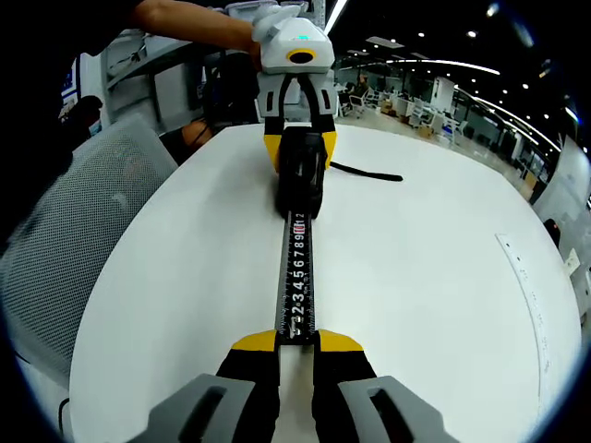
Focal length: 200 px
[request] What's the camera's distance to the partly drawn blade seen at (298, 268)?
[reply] 154 mm
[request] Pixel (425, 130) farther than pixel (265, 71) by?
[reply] 2942 mm
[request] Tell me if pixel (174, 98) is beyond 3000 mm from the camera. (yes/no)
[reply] No
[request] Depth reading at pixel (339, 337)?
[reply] 91 mm
